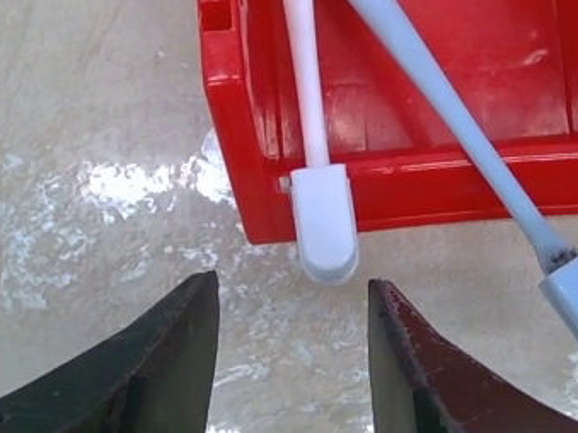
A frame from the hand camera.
Of point x=357, y=132 and point x=127, y=387, which is a longer way from the camera? Point x=357, y=132.
Of point x=103, y=391 and point x=457, y=205, which is a longer way from the camera? Point x=457, y=205.
Would you say point x=116, y=94 lies more than 500 mm from where the camera is? Return a boolean. False
Estimate the distance that separates point x=103, y=391 and point x=127, y=387. 3 mm.
Find out if point x=86, y=38 is farther than 400 mm from the camera
Return a boolean. False
